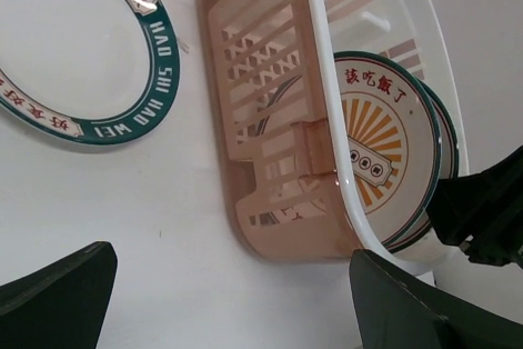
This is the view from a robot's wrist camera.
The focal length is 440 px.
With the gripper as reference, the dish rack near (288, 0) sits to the right.
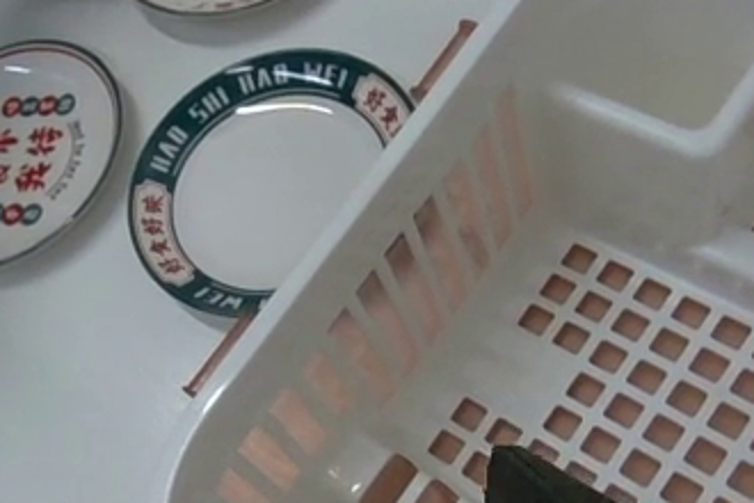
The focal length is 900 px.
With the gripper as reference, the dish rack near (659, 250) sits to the right.
